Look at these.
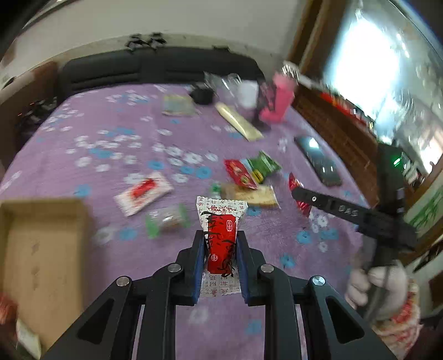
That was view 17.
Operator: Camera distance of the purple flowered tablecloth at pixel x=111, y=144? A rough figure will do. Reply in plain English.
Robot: From the viewpoint of this photo, the purple flowered tablecloth at pixel x=111, y=144 is 26cm away.
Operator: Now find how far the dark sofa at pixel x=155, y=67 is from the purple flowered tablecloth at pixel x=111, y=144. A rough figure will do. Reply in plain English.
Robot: The estimated distance from the dark sofa at pixel x=155, y=67 to the purple flowered tablecloth at pixel x=111, y=144 is 113cm.
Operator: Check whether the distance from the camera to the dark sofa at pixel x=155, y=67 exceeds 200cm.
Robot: No
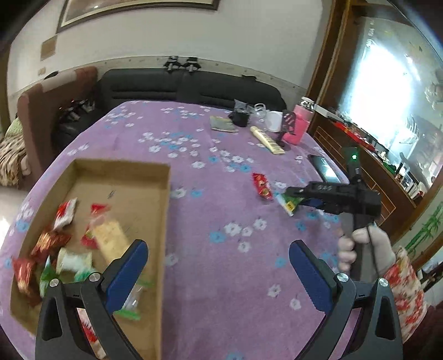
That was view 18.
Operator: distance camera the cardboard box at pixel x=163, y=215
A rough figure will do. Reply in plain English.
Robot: In this image, the depth of the cardboard box at pixel x=163, y=215 is roughly 22cm.
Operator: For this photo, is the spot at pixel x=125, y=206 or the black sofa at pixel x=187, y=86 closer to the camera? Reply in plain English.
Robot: Between the spot at pixel x=125, y=206 and the black sofa at pixel x=187, y=86, the lens is nearest to the spot at pixel x=125, y=206.
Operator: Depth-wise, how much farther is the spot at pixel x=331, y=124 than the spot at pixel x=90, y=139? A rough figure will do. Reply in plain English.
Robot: The difference in camera distance, the spot at pixel x=331, y=124 minus the spot at pixel x=90, y=139, is 69cm.
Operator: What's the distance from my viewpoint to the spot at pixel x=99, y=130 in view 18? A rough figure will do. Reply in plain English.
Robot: The spot at pixel x=99, y=130 in view 18 appears at a camera distance of 38cm.
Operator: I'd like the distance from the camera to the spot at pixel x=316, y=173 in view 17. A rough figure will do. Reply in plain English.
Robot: The photo places the spot at pixel x=316, y=173 in view 17 at a depth of 33cm.
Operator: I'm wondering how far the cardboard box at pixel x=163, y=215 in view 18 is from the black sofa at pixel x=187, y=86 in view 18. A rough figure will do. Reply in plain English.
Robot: From the black sofa at pixel x=187, y=86 in view 18 to the cardboard box at pixel x=163, y=215 in view 18 it is 138cm.
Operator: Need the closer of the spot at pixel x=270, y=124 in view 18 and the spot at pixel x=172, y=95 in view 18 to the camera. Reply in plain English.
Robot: Weighing the spot at pixel x=270, y=124 in view 18 against the spot at pixel x=172, y=95 in view 18 for camera distance, the nearer is the spot at pixel x=270, y=124 in view 18.
